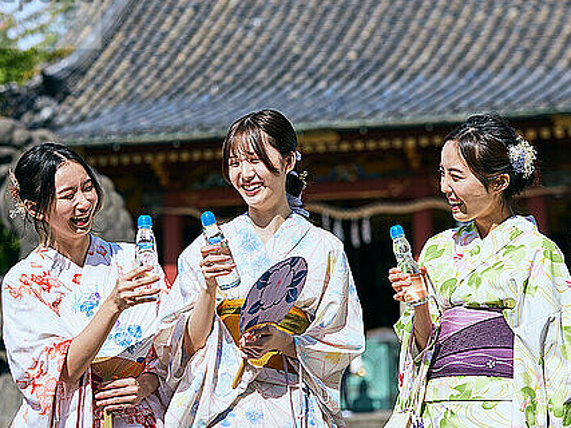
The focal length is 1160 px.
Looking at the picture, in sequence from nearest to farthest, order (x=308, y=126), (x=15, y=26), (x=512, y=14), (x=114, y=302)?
1. (x=114, y=302)
2. (x=308, y=126)
3. (x=512, y=14)
4. (x=15, y=26)

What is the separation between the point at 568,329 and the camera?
11.7 ft

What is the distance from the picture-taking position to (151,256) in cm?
342

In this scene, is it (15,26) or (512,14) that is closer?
(512,14)

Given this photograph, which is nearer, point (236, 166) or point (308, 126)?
point (236, 166)

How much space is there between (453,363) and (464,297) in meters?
0.21

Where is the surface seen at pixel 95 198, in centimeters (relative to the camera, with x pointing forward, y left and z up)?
(380, 62, 5)

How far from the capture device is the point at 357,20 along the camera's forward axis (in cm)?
1589

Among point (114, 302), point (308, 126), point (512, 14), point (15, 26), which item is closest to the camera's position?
point (114, 302)

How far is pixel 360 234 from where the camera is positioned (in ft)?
49.5

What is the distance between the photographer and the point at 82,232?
12.4ft

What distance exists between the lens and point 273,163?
371 cm

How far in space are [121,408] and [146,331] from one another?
26cm

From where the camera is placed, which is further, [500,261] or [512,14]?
[512,14]

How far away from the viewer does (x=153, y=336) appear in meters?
3.73

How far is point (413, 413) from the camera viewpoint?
12.2 feet

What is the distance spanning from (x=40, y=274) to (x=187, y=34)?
522 inches

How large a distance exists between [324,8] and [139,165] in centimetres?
387

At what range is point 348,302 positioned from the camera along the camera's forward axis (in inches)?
146

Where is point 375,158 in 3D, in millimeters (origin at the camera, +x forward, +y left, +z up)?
(14067, -1088, 674)

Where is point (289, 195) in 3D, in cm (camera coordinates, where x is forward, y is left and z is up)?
(391, -1, 6)

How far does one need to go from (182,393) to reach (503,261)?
110 centimetres

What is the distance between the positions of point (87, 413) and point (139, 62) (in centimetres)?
1306
